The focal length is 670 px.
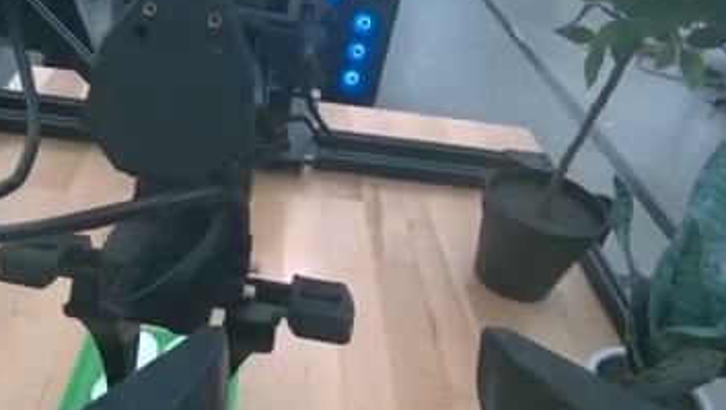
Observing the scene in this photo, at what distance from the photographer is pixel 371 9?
2.80m

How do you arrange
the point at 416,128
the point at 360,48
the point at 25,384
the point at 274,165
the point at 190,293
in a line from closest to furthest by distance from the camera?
the point at 190,293
the point at 25,384
the point at 274,165
the point at 416,128
the point at 360,48

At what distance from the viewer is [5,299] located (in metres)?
0.55

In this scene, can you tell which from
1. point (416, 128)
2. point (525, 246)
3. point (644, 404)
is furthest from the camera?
point (416, 128)

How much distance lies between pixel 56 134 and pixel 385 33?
7.331ft

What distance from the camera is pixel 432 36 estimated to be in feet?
12.65

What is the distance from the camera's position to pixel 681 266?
0.48 metres

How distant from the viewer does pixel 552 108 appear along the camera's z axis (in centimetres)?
329.0

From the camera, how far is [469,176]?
0.87 metres

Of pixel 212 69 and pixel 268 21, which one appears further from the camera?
pixel 268 21

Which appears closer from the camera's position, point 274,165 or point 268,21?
point 268,21

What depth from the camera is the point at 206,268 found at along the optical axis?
0.28m

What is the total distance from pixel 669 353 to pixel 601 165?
8.900 ft

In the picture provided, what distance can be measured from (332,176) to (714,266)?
0.46m

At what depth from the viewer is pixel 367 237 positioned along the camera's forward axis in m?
0.74

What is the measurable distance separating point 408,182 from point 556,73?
3045 millimetres

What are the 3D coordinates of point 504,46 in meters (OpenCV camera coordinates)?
(0.777, -0.878, 3.912)

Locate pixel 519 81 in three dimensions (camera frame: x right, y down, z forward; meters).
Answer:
(0.766, -0.610, 3.492)

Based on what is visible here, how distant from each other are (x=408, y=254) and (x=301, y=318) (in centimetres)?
40.1

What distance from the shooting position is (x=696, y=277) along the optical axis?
47.0 centimetres

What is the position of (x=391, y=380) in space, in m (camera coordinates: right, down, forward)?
(0.024, 0.152, 0.575)

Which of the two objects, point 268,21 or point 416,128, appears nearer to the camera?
point 268,21

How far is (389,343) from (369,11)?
2376mm
